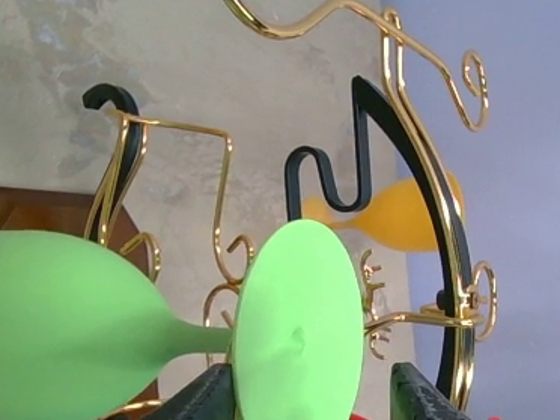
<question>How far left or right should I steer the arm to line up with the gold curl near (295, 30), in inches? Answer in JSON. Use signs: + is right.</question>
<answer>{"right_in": -0.3}</answer>
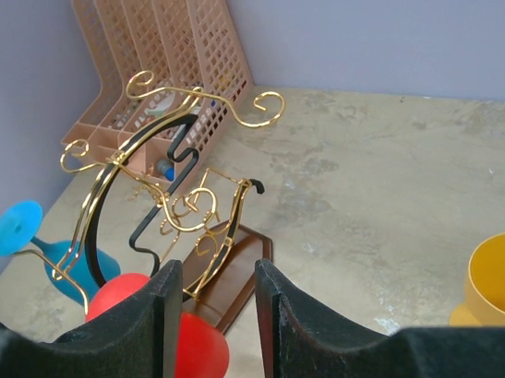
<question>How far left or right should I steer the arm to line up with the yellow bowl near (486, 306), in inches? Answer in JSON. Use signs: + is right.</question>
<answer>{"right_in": 9.1}</answer>
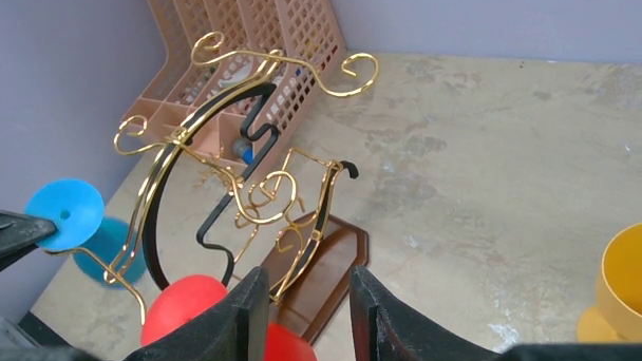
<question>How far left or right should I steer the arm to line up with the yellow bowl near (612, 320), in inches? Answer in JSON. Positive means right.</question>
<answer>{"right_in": 9.2}</answer>
